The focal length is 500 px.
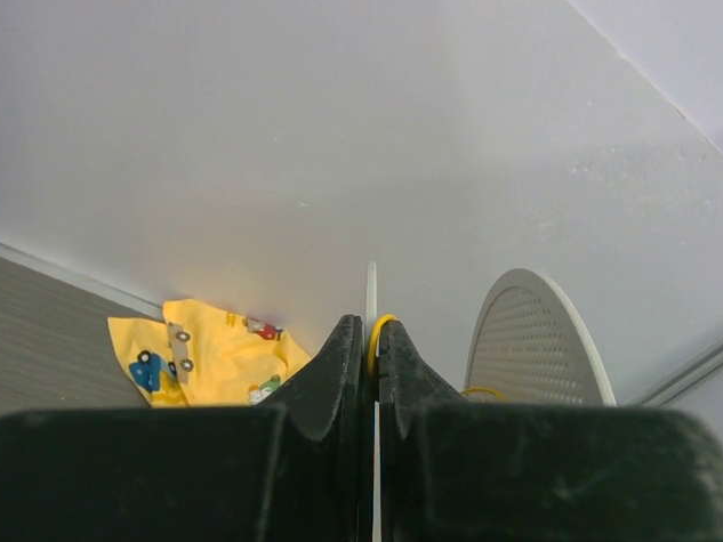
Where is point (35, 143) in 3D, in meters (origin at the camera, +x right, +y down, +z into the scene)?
(-0.361, -0.142, 0.555)

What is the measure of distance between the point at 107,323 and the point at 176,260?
112mm

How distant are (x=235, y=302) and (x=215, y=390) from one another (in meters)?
0.134

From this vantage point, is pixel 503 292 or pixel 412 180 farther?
pixel 412 180

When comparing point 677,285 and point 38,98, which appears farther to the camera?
point 677,285

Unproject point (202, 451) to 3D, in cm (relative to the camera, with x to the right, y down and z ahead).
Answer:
(-1.0, 1.2, 3.2)

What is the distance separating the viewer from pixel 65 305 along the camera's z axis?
0.598 m

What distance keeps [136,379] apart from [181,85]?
0.331 metres

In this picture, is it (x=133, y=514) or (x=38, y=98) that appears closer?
(x=133, y=514)

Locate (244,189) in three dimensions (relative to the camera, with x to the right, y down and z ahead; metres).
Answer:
(-0.140, -0.098, 0.601)

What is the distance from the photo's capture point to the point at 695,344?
795mm

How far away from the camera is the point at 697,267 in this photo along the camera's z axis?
0.701m

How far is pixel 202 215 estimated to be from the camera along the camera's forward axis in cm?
61.7

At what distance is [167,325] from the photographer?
656 millimetres

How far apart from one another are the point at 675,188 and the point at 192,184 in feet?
2.007

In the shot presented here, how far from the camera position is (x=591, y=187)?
2.034 ft

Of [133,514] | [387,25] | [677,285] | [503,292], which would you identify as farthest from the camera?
[677,285]

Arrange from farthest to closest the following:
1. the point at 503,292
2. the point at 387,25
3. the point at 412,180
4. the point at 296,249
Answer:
the point at 296,249 → the point at 412,180 → the point at 387,25 → the point at 503,292

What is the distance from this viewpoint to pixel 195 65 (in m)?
0.517

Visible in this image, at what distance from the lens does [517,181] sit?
2.005 feet

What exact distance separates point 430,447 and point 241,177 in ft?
1.940

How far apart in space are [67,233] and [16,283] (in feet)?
0.272

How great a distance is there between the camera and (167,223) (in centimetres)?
62.2
